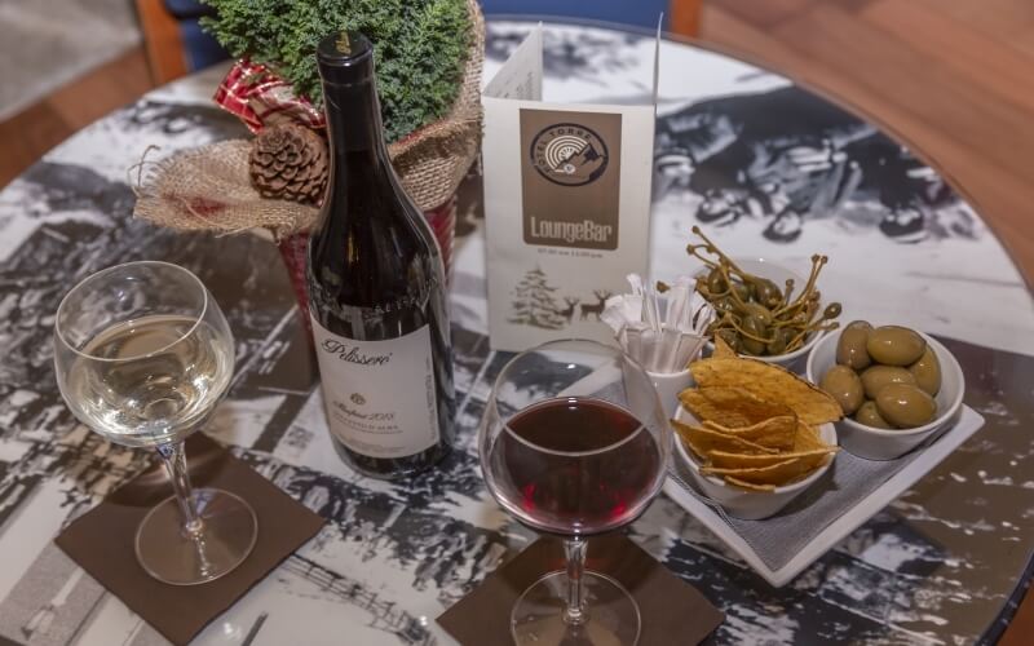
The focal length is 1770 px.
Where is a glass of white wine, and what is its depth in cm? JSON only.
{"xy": [155, 401], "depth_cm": 93.8}
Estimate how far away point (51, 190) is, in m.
1.224
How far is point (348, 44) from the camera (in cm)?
87.3
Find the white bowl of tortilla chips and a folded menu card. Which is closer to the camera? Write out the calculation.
White bowl of tortilla chips: at (754, 433), depth ≈ 92.0 cm
Folded menu card: at (561, 200), depth ≈ 105.4 cm
Comparison: 92.0 < 105.4
Answer: white bowl of tortilla chips
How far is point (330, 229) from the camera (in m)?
0.969
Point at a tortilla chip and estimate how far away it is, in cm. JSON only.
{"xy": [768, 385], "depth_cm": 94.1}
